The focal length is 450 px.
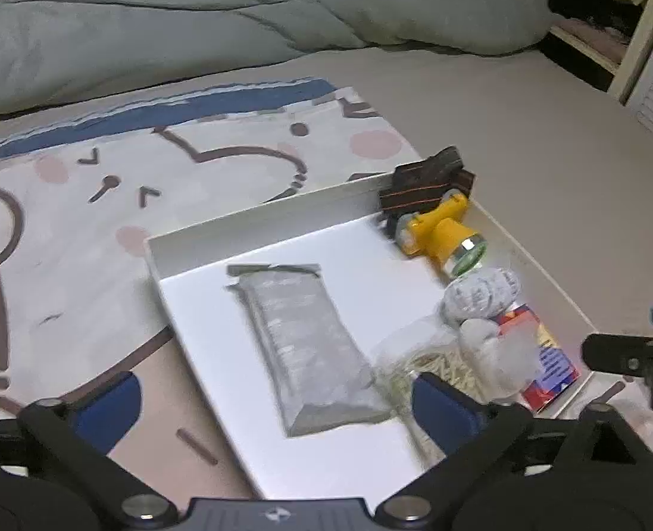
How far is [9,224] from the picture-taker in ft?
1.09

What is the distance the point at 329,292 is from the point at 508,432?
0.29 m

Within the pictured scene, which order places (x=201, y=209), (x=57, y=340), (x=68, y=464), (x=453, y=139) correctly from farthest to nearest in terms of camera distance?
(x=453, y=139), (x=201, y=209), (x=57, y=340), (x=68, y=464)

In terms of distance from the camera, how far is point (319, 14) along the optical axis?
684 millimetres

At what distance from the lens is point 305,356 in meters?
0.30

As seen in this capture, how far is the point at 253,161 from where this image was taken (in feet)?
1.56

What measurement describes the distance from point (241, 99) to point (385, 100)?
0.774ft

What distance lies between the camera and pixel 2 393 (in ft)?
0.82

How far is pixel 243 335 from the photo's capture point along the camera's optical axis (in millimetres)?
331

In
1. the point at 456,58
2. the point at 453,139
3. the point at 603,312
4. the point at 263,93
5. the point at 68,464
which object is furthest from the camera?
the point at 456,58

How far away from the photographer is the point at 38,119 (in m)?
0.48

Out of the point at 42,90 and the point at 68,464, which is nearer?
the point at 68,464

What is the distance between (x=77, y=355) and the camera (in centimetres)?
28.7

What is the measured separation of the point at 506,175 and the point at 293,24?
0.42m

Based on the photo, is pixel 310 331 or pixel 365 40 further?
pixel 365 40

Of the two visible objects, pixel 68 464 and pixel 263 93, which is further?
pixel 263 93

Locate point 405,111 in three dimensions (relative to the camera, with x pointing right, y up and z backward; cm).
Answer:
(12.6, 23.6, -65.3)

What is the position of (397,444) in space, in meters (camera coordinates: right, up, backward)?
(0.053, -0.126, -0.296)

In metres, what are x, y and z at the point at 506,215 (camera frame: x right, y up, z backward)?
(0.230, 0.064, -0.533)

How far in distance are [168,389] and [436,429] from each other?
0.22 m

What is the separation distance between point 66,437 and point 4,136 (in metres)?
0.56

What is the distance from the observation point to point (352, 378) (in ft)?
1.01

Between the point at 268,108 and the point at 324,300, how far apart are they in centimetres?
30.9
